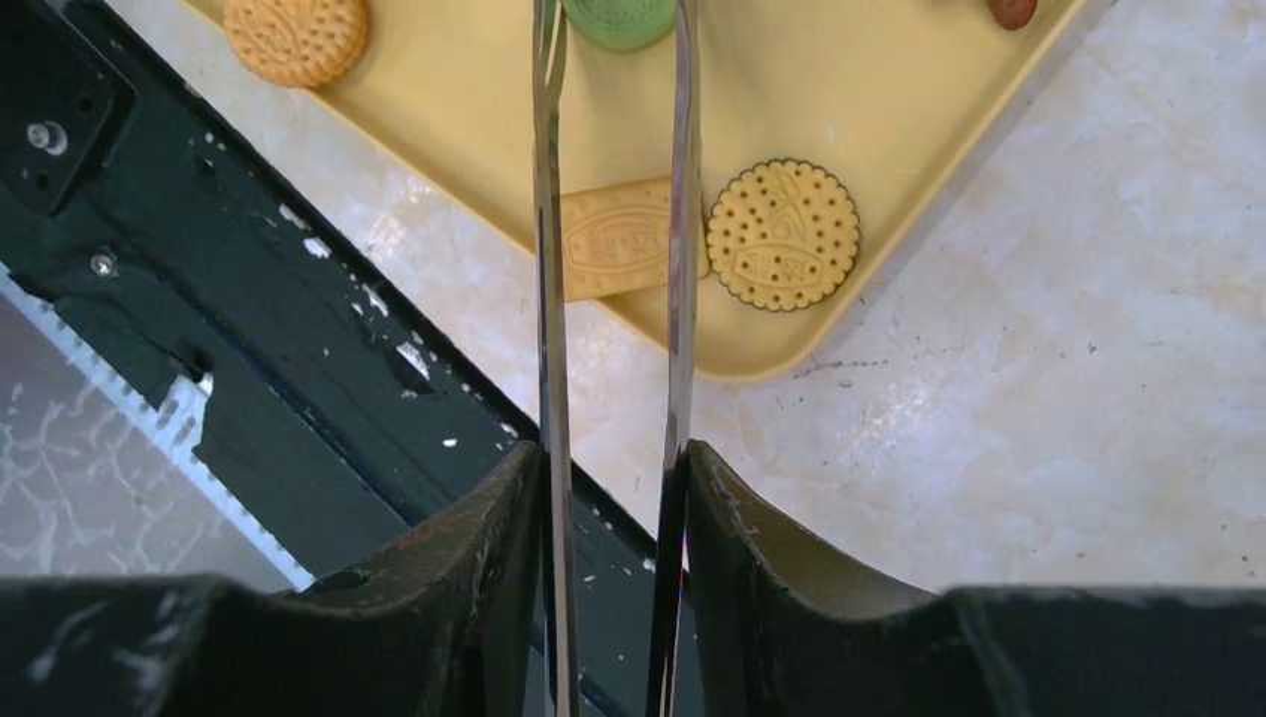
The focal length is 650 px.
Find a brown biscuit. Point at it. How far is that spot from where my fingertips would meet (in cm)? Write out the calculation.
Where the fingertips would meet: at (616, 452), depth: about 14.9 cm
Brown biscuit: at (296, 38), depth: about 22.4 cm
Forward = object depth - fingertip depth = 22.4 - 14.9 = 7.5 cm
Right of the fingertips: about -11.4 cm
Down from the fingertips: about -13.4 cm
Total distance = sqrt(forward^2 + right^2 + down^2) = sqrt(7.5^2 + (-11.4)^2 + (-13.4)^2) = 19.1 cm
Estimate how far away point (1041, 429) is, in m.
0.217
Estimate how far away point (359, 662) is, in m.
0.047
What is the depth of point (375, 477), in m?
0.268
